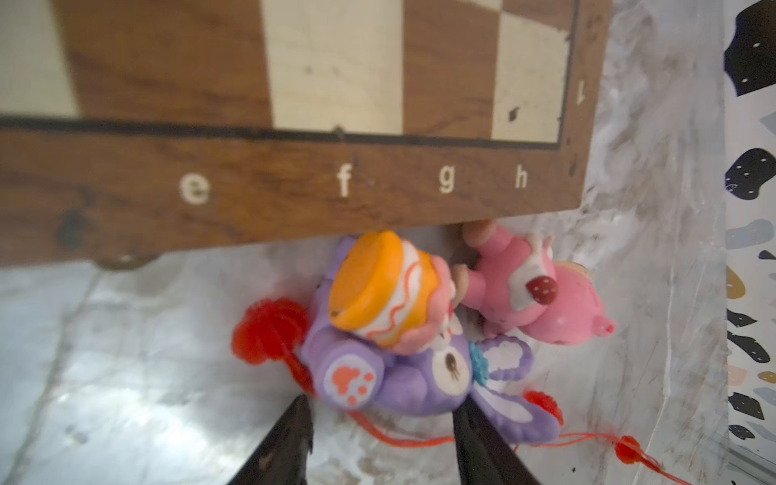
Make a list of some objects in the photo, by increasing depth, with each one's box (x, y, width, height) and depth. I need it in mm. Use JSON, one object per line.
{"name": "wooden chess board", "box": [0, 0, 611, 264], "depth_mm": 44}
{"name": "purple rabbit figurine", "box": [301, 238, 259, 206], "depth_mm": 66}
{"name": "red string", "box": [232, 300, 459, 185], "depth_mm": 77}
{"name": "pink bear figurine", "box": [452, 221, 165, 124], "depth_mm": 91}

